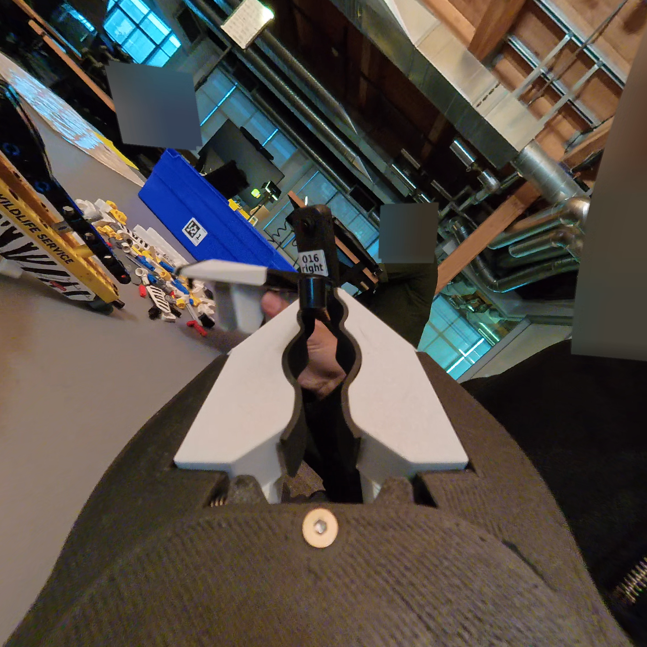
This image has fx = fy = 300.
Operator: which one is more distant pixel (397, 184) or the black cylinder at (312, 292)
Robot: Pixel (397, 184).
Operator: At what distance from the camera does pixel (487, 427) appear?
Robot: Approx. 2.8 inches.
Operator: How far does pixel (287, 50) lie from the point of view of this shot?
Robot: Approx. 173.4 inches.
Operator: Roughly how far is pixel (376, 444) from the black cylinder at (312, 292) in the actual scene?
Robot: Approx. 2.5 inches.
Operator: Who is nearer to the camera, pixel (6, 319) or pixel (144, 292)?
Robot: Pixel (6, 319).
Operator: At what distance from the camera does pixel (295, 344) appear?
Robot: Approx. 3.9 inches.
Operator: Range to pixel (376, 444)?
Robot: Approx. 2.7 inches.
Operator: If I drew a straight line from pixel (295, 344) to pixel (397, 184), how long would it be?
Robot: Approx. 211.0 inches.
